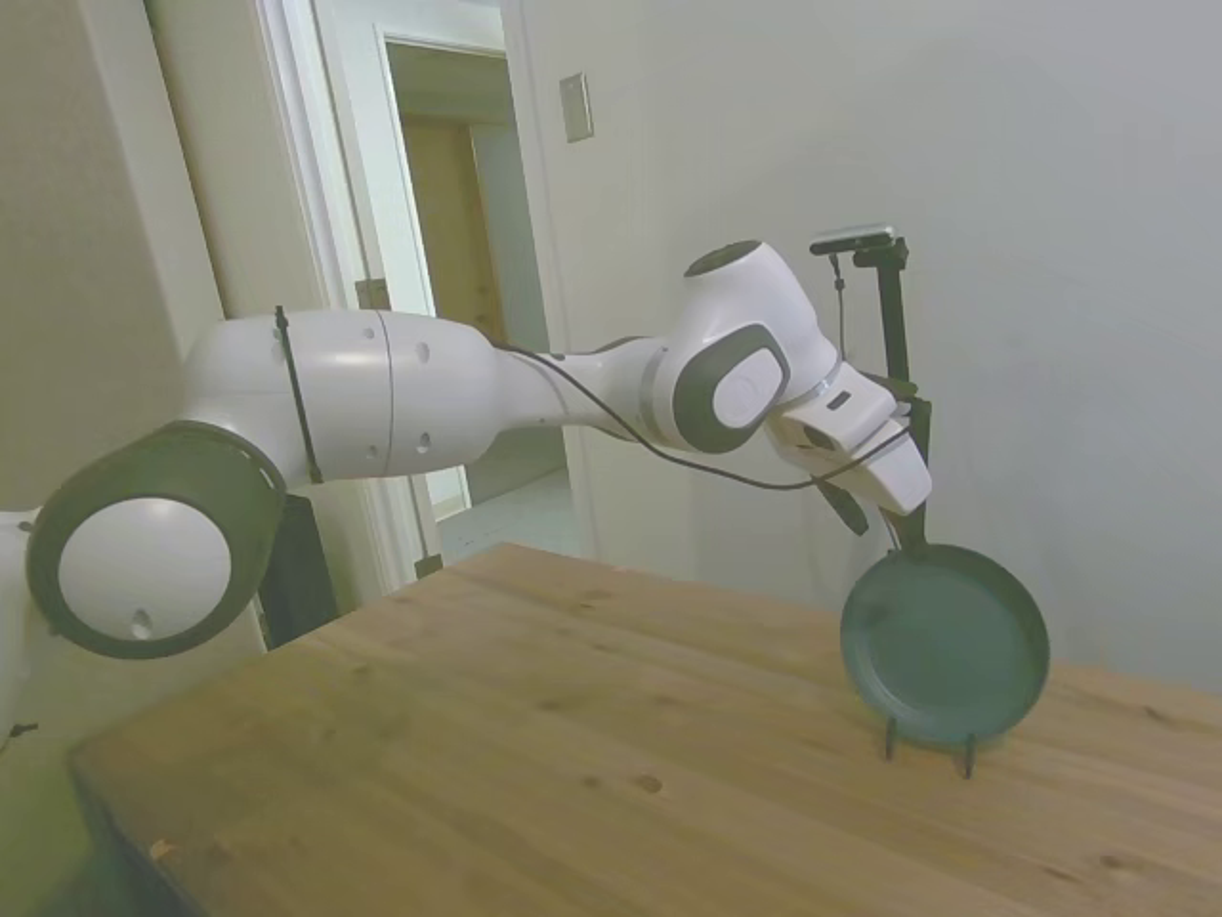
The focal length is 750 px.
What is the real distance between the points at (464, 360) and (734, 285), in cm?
22.7
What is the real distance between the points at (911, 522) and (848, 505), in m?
0.098
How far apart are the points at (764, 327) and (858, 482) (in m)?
0.171
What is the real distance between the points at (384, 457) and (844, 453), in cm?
35.2
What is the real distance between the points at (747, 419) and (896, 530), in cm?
20.8
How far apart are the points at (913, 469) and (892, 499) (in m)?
0.029
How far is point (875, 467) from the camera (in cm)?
59.4
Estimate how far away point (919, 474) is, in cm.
60.4
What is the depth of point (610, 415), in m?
0.648
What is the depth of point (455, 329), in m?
0.474
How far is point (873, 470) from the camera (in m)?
0.594
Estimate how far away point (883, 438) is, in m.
0.598
